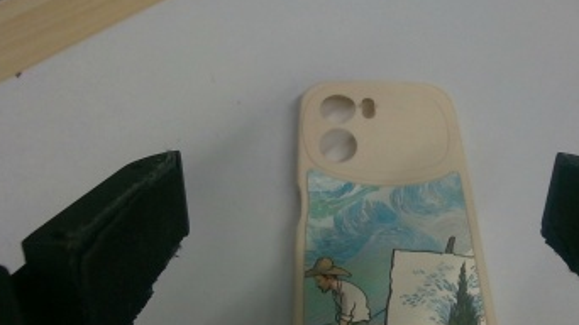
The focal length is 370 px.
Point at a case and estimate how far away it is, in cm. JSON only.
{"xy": [388, 217], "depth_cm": 16.1}
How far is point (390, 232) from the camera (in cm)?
15.7
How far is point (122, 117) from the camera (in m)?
0.190
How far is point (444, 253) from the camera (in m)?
0.155
